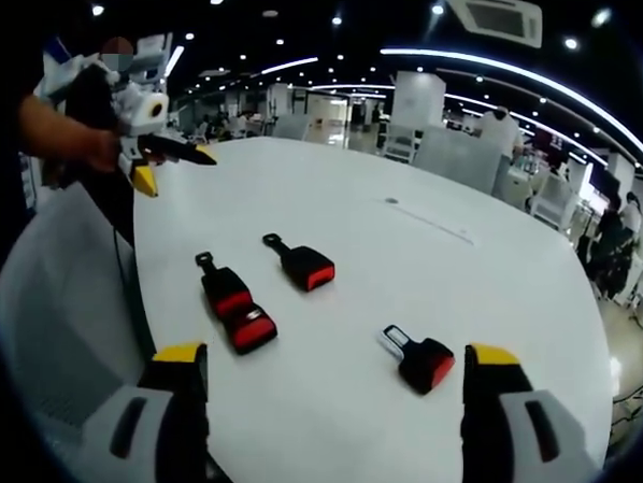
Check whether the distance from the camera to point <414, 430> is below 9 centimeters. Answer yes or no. No.
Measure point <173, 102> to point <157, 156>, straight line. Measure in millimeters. Straight line: 7015 millimeters.
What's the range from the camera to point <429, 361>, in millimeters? Point <429, 361> sits about 179 millimeters away.
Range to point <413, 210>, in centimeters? Approximately 56.2 centimeters.
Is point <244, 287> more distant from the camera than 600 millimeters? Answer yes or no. No.
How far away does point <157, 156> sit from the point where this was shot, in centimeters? About 28.4 centimeters.
